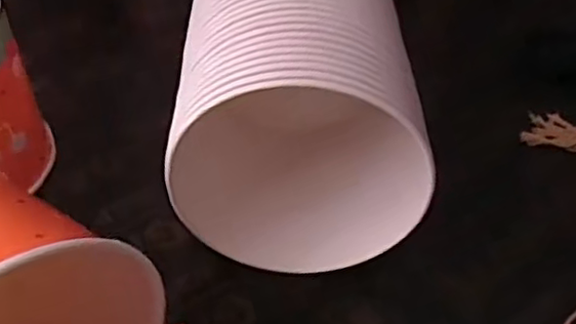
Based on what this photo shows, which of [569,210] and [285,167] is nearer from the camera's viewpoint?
[285,167]

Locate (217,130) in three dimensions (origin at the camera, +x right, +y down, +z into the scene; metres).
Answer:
(-0.051, -0.023, 0.464)

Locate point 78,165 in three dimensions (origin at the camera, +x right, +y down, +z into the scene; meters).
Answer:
(-0.168, 0.003, 0.514)

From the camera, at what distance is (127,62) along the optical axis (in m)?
0.645

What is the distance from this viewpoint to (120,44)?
0.665 meters

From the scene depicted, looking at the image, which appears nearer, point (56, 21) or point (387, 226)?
point (387, 226)

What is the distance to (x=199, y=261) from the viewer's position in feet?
1.498

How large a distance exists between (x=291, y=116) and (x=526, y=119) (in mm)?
276

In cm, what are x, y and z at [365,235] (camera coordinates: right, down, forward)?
(5.3, 5.0, 44.7)

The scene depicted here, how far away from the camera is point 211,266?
0.456m

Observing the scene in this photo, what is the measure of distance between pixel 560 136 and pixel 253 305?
0.338m

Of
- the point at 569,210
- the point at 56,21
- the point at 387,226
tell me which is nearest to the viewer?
the point at 387,226

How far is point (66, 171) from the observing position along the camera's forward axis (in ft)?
1.659

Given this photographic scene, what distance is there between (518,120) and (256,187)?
295mm

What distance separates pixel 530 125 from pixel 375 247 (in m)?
0.260

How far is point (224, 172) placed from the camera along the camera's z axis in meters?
0.464

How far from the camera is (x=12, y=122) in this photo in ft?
1.470

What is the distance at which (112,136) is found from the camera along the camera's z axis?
0.551 meters

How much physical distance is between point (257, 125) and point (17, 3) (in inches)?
14.00

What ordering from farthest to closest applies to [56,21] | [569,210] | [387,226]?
1. [56,21]
2. [569,210]
3. [387,226]

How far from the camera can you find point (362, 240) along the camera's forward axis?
17.59 inches
